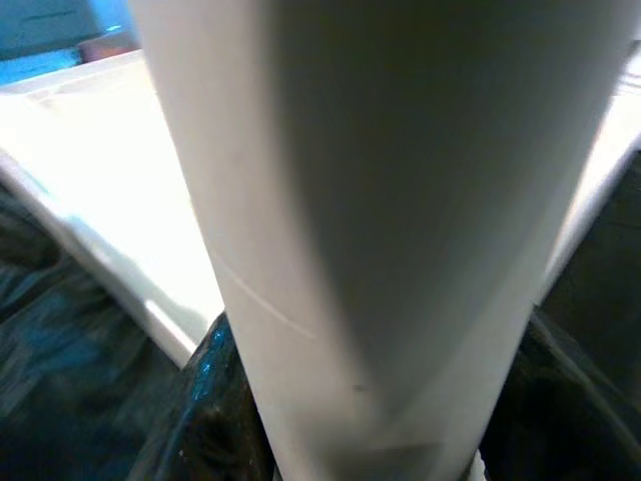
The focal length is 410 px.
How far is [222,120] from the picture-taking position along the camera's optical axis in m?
0.047

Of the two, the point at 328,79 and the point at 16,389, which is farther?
the point at 16,389

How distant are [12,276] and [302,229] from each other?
9.01 inches

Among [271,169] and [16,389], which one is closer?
[271,169]

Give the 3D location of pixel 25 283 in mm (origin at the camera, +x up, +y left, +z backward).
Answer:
(-24, 154, -210)

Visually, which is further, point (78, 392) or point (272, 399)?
point (78, 392)

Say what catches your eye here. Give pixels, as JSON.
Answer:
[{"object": "white leg", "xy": [381, 220]}]

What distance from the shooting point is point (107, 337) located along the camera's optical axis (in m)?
0.189

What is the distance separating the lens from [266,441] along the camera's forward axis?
0.207 feet

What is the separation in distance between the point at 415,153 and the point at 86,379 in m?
0.181

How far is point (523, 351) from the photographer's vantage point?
0.062 metres

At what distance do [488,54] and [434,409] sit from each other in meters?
0.044

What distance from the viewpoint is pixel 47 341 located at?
0.183 metres

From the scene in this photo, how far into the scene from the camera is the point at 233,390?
0.197 ft

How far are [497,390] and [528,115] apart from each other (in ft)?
0.132

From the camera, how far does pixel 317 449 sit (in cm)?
5.9

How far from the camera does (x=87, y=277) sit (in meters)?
0.219

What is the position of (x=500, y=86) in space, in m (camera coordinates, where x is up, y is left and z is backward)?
(0.015, -0.018, -0.041)
